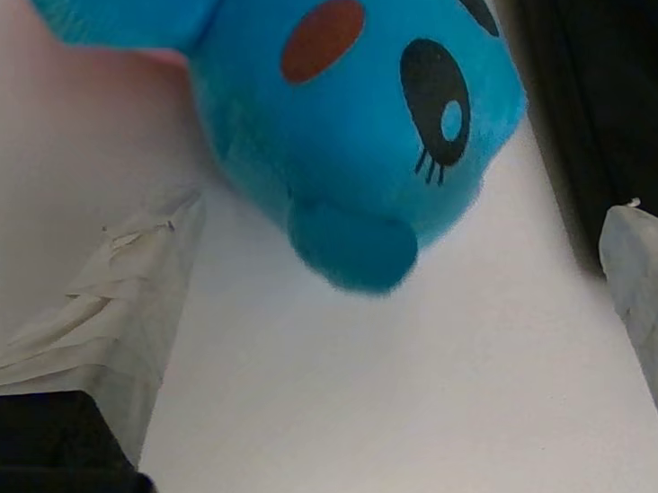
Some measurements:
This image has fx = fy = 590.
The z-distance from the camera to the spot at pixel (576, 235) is 30.5 cm.
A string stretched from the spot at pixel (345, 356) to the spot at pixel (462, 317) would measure 6.1 cm.
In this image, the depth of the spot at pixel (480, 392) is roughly 23.0 cm.
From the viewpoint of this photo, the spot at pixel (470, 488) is 21.2 cm away.
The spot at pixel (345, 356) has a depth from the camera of 20.4 cm.
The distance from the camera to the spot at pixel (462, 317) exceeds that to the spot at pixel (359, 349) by 3.1 cm.
